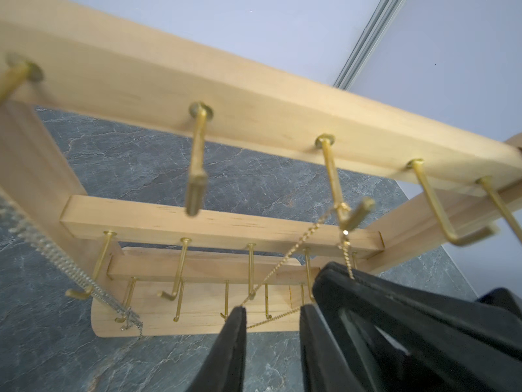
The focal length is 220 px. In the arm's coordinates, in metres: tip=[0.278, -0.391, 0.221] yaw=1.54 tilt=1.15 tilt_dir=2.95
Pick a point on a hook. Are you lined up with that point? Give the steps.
Hook: at (332, 176)
Going straight down, the gripper lands at: (209, 351)
Error right in the image ≈ 0.000 m
Error up in the image ≈ 0.027 m
Image right, in the arm's axes = (cos(yaw), sin(yaw)) = (cos(1.54), sin(1.54)) = (0.031, 1.000)
Image up, in the arm's axes = (-sin(yaw), cos(yaw)) = (-1.000, 0.031)
Move = error right × image right + error up × image up = 0.000 × (0.031, 1.000) + 0.027 × (-1.000, 0.031) = (-0.027, 0.001) m
Target = tip + move = (0.278, -0.391) + (-0.027, 0.001) = (0.251, -0.390) m
Length of the move = √((-0.027)² + 0.001²) = 0.027 m
Lined up (within 0.02 m)? 0.027 ≥ 0.02, so no
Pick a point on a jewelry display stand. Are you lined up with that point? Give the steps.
Jewelry display stand: at (258, 112)
Going straight down, the gripper lands at: (209, 351)
Error right in the image ≈ -0.025 m (measured parallel to the ground, though from here the point appears right of the landing spot)
Error up in the image ≈ 0.042 m
Image right, in the arm's axes = (cos(yaw), sin(yaw)) = (cos(1.54), sin(1.54)) = (0.031, 1.000)
Image up, in the arm's axes = (-sin(yaw), cos(yaw)) = (-1.000, 0.031)
Move = error right × image right + error up × image up = -0.025 × (0.031, 1.000) + 0.042 × (-1.000, 0.031) = (-0.043, -0.024) m
Target = tip + move = (0.278, -0.391) + (-0.043, -0.024) = (0.235, -0.415) m
Length of the move = √((-0.043)² + (-0.024)²) = 0.049 m
Lined up (within 0.02 m)? 0.049 ≥ 0.02, so no
